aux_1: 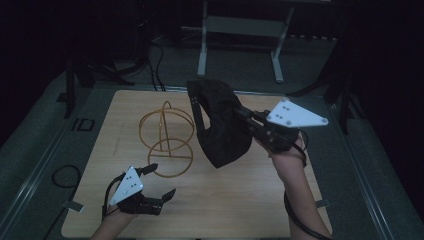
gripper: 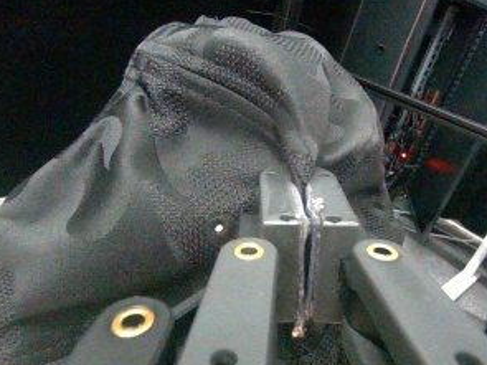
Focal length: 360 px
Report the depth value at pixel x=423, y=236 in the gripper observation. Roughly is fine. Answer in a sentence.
The distance between the lens and pixel x=423, y=236 in the gripper observation is 1.9 m.

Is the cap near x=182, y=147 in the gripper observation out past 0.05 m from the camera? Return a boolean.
true

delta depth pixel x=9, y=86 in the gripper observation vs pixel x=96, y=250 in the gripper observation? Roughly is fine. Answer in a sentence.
The camera's distance to pixel x=9, y=86 in the gripper observation is greater than its distance to pixel x=96, y=250 in the gripper observation by 1.0 m.

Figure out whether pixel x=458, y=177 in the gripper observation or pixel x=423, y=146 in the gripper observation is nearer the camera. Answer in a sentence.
Pixel x=423, y=146 in the gripper observation and pixel x=458, y=177 in the gripper observation differ in depth, and the closer of them is pixel x=458, y=177 in the gripper observation.

